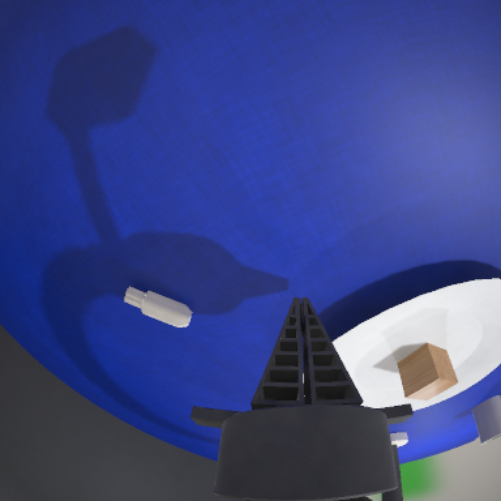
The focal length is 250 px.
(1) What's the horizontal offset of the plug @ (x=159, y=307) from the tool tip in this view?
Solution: Left: 0.094m.
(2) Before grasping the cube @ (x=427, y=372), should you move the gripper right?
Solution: Yes.
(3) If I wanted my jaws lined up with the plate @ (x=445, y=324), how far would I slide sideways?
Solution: Right: 0.119m.
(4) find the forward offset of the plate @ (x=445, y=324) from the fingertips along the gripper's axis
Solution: Approximately 0.007m.
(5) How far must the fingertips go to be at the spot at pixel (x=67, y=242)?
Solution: Approximately 0.178m.
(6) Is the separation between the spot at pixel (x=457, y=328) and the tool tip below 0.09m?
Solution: No.
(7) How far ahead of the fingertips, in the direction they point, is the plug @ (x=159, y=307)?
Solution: Approximately 0.007m.
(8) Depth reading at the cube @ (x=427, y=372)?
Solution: Approximately 0.162m.
